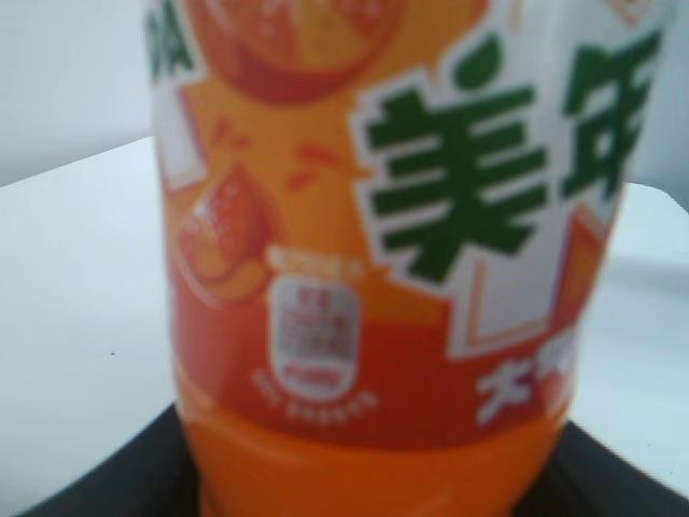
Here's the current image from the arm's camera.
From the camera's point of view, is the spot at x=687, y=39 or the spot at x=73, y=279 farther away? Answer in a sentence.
The spot at x=687, y=39 sits farther back.
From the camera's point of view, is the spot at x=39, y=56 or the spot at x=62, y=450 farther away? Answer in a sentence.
The spot at x=39, y=56 sits farther back.
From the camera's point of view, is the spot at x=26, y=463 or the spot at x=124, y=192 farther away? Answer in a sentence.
The spot at x=124, y=192 sits farther back.
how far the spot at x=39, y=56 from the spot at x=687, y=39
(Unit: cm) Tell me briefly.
Estimated: 64.5 cm.
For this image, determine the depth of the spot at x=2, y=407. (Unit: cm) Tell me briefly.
Maybe 19.2 cm.
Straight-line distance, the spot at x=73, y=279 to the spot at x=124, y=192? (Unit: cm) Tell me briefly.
About 13.6 cm, straight-line.
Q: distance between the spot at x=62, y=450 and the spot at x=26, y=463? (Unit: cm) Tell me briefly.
~1.1 cm
